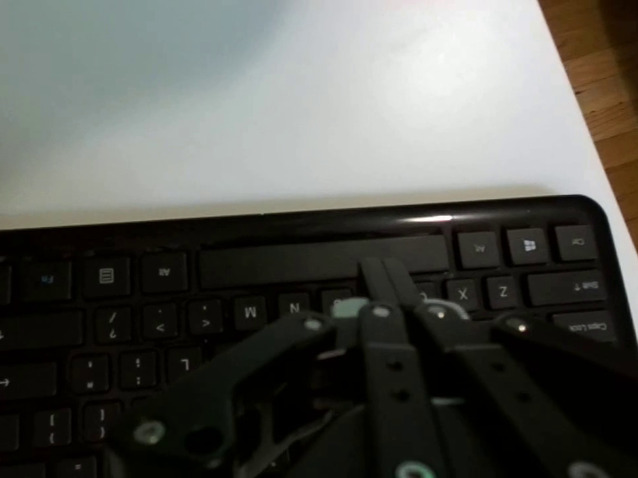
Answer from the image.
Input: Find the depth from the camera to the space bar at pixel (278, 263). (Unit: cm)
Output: 21.6 centimeters from the camera.
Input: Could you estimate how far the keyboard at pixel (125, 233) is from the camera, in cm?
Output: 21.1 centimeters or so.
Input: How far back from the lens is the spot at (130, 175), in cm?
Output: Maybe 22.8 centimeters.
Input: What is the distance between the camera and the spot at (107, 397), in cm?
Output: Maybe 19.9 centimeters.
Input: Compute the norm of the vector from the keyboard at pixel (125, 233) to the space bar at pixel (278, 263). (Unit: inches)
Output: I'd say 2.7 inches.
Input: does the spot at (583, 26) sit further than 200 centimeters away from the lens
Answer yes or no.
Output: no
